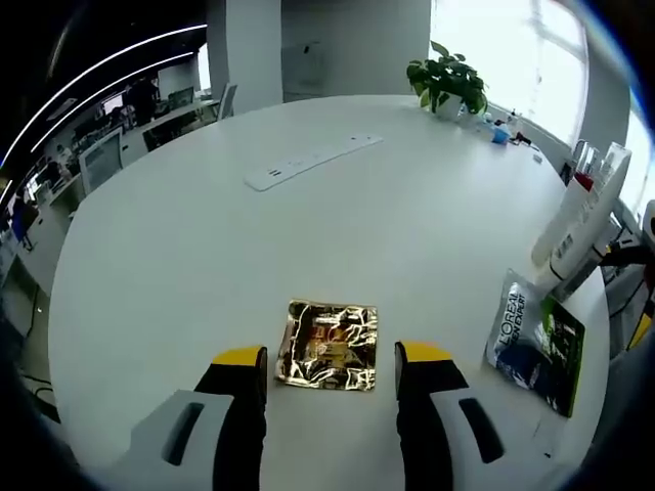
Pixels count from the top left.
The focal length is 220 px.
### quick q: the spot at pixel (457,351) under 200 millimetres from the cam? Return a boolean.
True

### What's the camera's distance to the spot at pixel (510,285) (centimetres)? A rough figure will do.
About 16 centimetres.

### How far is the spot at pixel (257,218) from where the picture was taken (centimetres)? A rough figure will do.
About 22 centimetres.

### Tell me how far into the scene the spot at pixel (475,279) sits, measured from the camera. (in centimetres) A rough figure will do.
About 17 centimetres.

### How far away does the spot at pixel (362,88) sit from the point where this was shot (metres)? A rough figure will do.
About 2.18 metres.

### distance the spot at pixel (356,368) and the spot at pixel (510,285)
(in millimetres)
About 168 millimetres.

